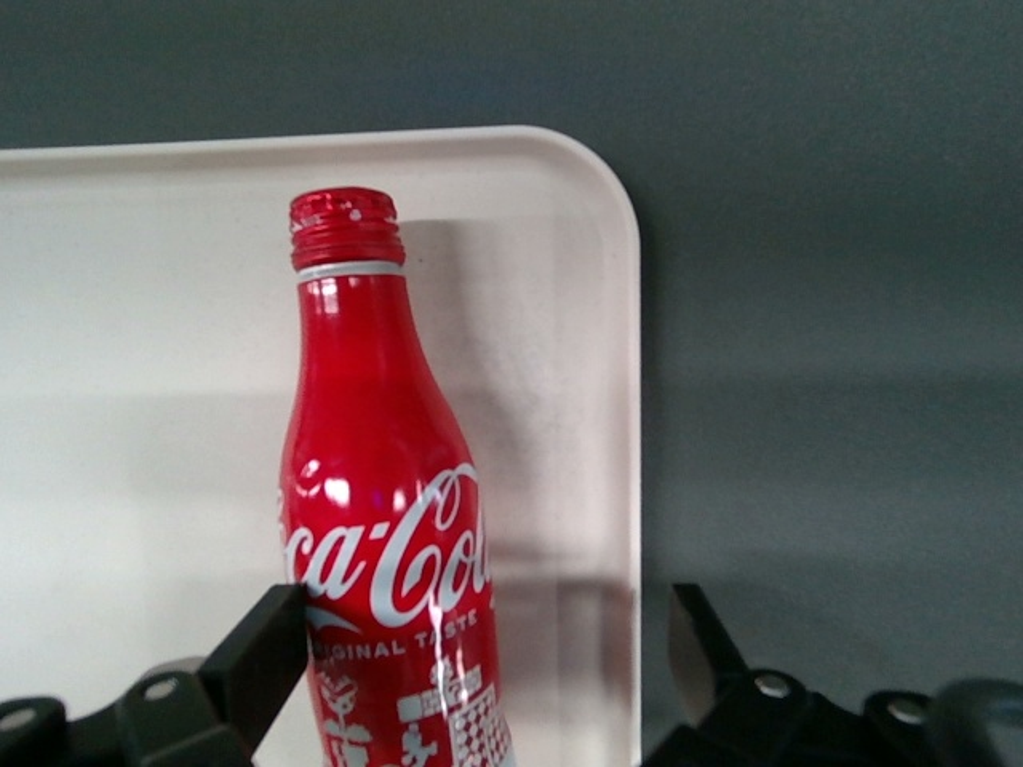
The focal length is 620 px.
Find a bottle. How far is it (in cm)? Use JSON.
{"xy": [376, 510], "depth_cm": 13.6}
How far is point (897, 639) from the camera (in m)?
0.18
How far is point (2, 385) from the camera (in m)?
0.20
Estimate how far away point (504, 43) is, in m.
0.18
